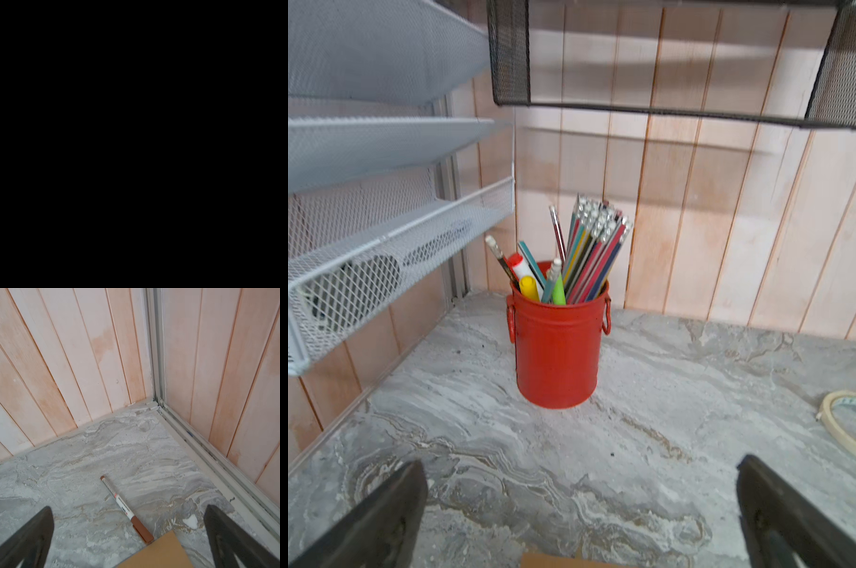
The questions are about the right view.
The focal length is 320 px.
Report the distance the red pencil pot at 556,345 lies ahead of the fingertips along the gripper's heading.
17.3 cm.
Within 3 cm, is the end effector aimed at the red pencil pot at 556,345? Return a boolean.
False
